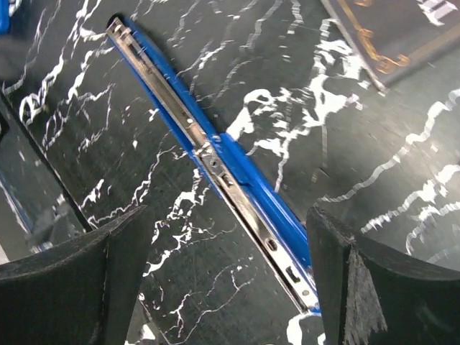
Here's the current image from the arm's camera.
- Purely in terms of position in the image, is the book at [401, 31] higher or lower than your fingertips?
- In the image, the book at [401, 31] appears higher than the fingertips.
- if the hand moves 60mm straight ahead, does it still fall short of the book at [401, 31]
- yep
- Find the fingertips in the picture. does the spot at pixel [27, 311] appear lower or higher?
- The spot at pixel [27, 311] is lower in the picture.
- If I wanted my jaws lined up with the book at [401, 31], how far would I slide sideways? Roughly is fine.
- Close to 108mm right.
